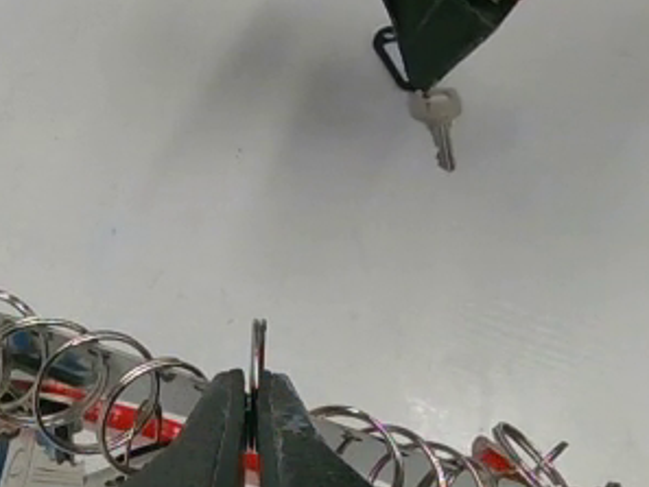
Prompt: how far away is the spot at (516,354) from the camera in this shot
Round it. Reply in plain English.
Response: Looking through the camera, the spot at (516,354) is about 38 cm away.

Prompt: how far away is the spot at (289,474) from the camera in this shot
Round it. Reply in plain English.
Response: Looking through the camera, the spot at (289,474) is about 10 cm away.

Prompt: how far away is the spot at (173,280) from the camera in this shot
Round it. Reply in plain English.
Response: Looking through the camera, the spot at (173,280) is about 40 cm away.

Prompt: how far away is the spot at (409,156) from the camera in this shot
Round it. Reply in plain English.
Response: Looking through the camera, the spot at (409,156) is about 43 cm away.

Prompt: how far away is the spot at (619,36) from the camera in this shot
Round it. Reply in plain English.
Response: Looking through the camera, the spot at (619,36) is about 47 cm away.

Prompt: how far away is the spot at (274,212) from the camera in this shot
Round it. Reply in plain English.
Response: Looking through the camera, the spot at (274,212) is about 42 cm away.

